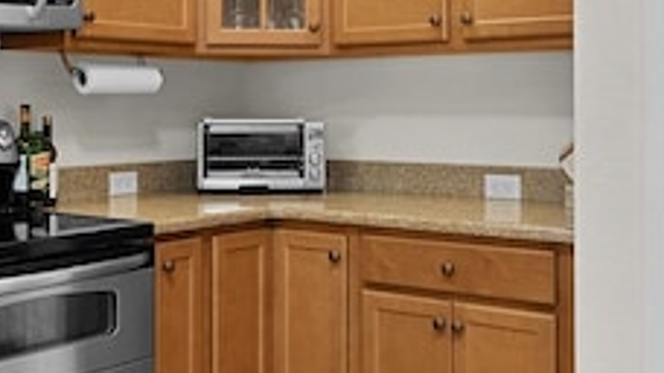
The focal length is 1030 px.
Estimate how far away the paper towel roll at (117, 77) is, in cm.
325.4
